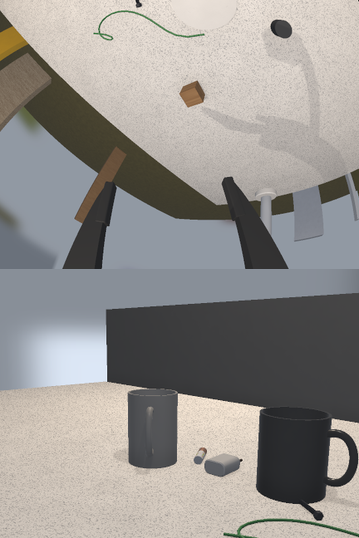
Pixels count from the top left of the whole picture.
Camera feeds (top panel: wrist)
| distant one of the block at (x=192, y=94), the cap at (x=281, y=28) | block |
| distant one of the spot at pixel (x=251, y=115), the spot at pixel (x=131, y=9) | spot at pixel (x=251, y=115) |
| distant one of the spot at pixel (x=253, y=106), the spot at pixel (x=231, y=168) | spot at pixel (x=231, y=168) |
| distant one of the spot at pixel (x=118, y=110), the spot at pixel (x=267, y=66) | spot at pixel (x=118, y=110) |
| camera-to-spot at pixel (x=318, y=177) distance (cm) | 33 |
| estimated 3D distance, the spot at pixel (x=131, y=9) to the cap at (x=281, y=28) (cm) | 23 |
| the spot at pixel (x=231, y=168) to the block at (x=192, y=94) dist (cm) | 27 |
| point-to-point distance the spot at pixel (x=253, y=106)–the spot at pixel (x=318, y=177) (cm) | 41 |
